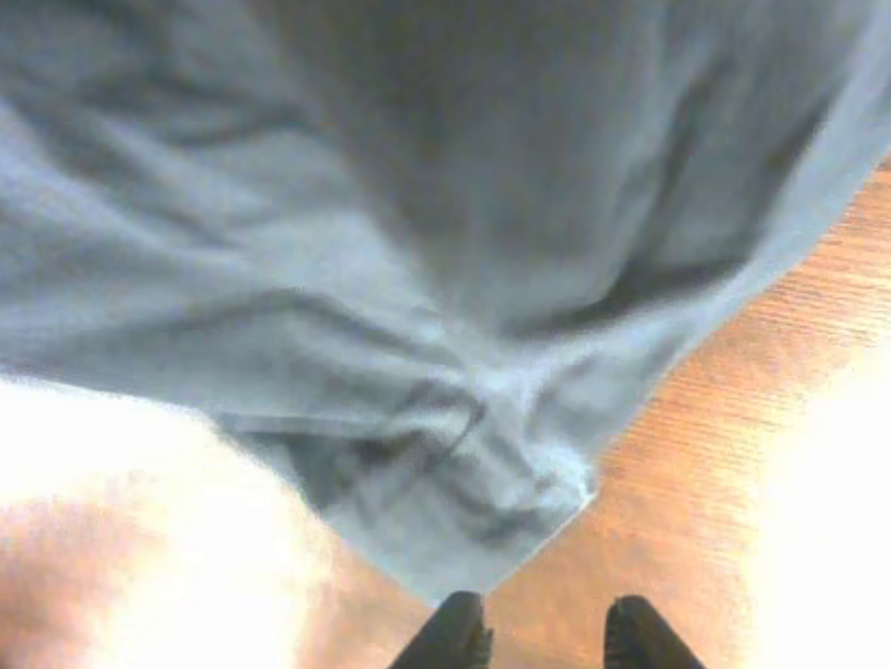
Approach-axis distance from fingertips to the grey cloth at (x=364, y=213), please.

13.1cm in the pointing direction.

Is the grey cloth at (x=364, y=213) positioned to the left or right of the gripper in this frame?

Left, I think.

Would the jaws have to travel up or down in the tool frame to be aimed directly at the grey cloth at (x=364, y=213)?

It's up.

